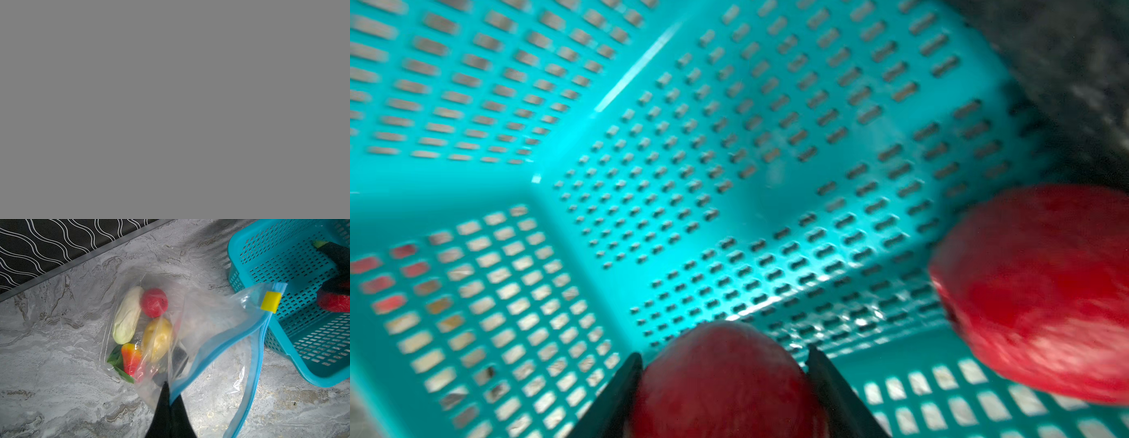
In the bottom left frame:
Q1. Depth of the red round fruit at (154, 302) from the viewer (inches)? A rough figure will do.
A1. 10 in

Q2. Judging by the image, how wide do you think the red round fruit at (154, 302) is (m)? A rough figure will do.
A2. 0.06 m

